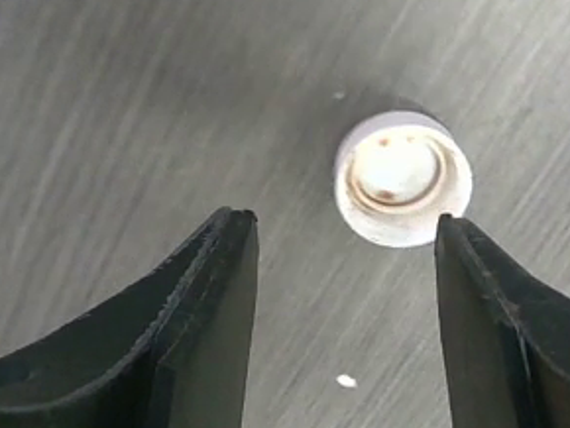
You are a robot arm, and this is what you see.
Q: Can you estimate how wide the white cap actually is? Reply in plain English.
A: That'd be about 1.2 inches.
